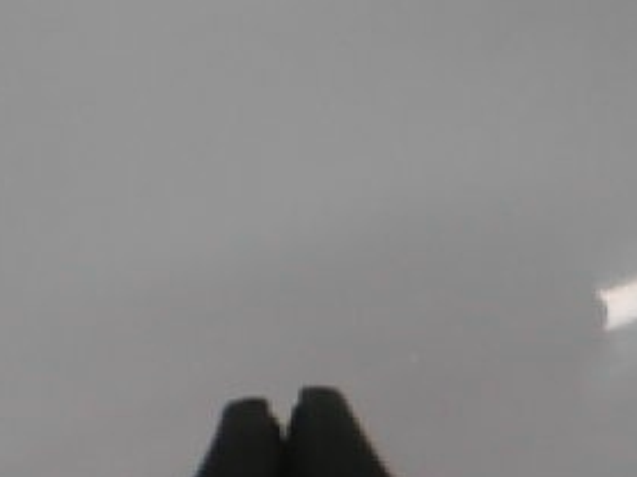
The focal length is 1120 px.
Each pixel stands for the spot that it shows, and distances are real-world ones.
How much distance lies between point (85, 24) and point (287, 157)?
0.058 metres

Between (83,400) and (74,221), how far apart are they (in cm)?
4.1

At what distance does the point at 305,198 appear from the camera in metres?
0.249

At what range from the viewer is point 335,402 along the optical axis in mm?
114

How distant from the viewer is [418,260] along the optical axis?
24.4 centimetres

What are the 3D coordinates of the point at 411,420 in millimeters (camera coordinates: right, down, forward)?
(20, 39, 243)

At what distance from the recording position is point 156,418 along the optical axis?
25.4 centimetres

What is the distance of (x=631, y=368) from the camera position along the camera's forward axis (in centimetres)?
23.5

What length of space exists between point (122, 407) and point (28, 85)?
7.8 centimetres

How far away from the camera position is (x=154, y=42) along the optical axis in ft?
0.842

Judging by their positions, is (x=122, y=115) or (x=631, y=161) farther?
(x=122, y=115)

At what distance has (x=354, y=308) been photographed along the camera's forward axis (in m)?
0.247

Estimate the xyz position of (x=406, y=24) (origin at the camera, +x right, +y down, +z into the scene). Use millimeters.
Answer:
(20, -47, 246)

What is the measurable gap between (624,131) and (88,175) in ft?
0.393

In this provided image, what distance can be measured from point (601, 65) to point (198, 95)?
3.51 inches

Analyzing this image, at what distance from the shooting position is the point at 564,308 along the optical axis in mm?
238

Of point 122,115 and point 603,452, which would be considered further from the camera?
point 122,115

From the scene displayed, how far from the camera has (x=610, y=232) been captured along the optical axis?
0.237m

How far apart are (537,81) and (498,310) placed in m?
0.050

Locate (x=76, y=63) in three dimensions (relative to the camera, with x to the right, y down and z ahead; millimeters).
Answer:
(-57, -41, 260)

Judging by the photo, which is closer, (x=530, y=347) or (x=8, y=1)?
(x=530, y=347)
